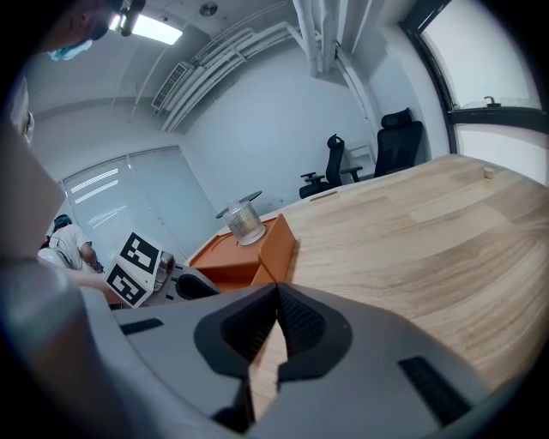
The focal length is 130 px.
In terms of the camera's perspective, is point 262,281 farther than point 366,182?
No

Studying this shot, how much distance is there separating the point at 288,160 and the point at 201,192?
5.961ft

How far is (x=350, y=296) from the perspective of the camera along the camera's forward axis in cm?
14.7

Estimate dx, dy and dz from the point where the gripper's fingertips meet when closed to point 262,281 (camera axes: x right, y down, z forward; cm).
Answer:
(-1.4, 3.8, 7.1)

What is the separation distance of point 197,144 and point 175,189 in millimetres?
1030

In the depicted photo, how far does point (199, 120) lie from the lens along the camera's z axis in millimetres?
1947

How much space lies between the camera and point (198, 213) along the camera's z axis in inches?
88.76

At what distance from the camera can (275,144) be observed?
1.88 metres

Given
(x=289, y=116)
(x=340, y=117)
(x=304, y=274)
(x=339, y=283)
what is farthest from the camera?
(x=289, y=116)

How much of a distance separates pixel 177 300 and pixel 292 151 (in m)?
2.12

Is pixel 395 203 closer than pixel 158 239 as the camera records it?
Yes

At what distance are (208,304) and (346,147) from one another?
7.090ft

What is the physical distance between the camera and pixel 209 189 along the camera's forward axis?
8.176 ft

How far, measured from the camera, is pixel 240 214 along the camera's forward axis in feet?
0.81

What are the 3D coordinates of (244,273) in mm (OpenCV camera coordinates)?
(-58, 98, 221)

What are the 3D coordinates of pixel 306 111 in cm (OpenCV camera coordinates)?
(43.6, -155.9, 153.2)

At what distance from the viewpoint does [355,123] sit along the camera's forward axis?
4.640 ft

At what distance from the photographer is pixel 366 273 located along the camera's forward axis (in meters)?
0.16

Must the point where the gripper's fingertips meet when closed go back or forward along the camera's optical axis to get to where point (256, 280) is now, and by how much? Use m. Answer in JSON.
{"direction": "forward", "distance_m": 0.062}

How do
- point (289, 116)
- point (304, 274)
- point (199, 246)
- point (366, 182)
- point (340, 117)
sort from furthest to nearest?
point (199, 246)
point (289, 116)
point (340, 117)
point (366, 182)
point (304, 274)

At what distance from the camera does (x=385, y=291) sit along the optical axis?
0.12m

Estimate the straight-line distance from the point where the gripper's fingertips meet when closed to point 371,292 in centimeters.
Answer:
14.2

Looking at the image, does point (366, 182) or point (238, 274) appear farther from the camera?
point (366, 182)

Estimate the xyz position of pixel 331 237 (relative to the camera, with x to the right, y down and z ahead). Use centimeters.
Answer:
(12.1, 4.0, 27.2)

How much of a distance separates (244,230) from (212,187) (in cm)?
261.9

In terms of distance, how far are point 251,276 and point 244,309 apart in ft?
0.54

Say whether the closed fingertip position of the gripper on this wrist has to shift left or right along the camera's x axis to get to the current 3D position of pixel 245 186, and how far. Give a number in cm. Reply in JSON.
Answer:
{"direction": "left", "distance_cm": 56.0}
